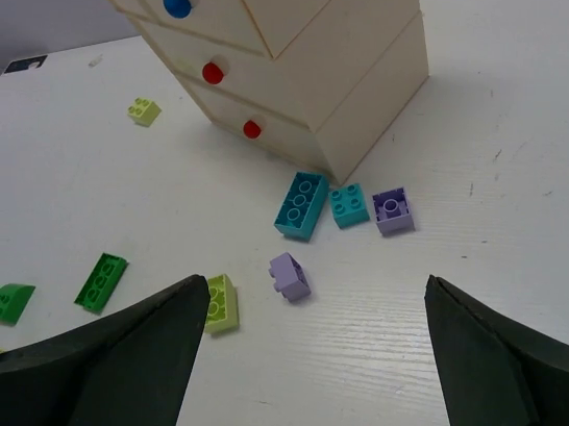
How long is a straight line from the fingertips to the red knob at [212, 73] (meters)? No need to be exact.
0.30 meters
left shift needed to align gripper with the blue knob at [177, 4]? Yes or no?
yes
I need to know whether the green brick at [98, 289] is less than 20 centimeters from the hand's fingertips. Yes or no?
no
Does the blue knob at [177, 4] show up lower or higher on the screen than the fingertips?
higher
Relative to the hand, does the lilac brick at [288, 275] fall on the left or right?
left
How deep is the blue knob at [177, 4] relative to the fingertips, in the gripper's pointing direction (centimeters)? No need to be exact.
23 centimeters
